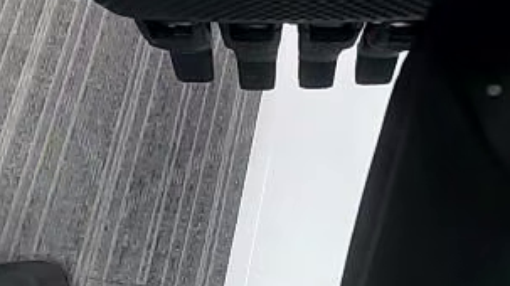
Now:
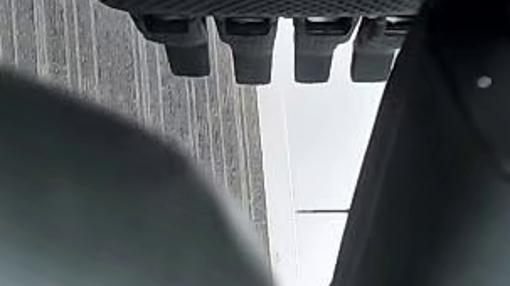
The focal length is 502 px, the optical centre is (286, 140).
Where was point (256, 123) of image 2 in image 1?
[239, 189]
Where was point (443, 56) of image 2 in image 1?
on the gripper
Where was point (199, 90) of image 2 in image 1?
[186, 137]
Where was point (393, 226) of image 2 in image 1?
on the gripper
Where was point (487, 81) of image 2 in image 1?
on the gripper
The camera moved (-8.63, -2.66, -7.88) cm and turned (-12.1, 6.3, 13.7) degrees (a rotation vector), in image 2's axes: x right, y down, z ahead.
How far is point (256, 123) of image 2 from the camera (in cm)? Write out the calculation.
Match in image 1: (239, 189)
Lens distortion: small
With the camera's turn undone = (239, 189) rotated by (12.1, -6.3, -13.7) degrees = (183, 100)
Shift in x = 183 - 256 = -73 px
Pixels from centre = 183 - 286 = -103 px
Depth = (focal length · move right - pixels from centre · move ahead) / shift = (502 · (-8.63) - (-103) · (-7.88)) / (-73) = (-4332.26 - 811.64) / (-73) = -5143.9 / (-73) = 70.5 cm
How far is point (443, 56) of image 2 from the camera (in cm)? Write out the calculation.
Match in image 1: it moves with the camera, so can't triangulate
Depth by eye ≈ 4.9 cm
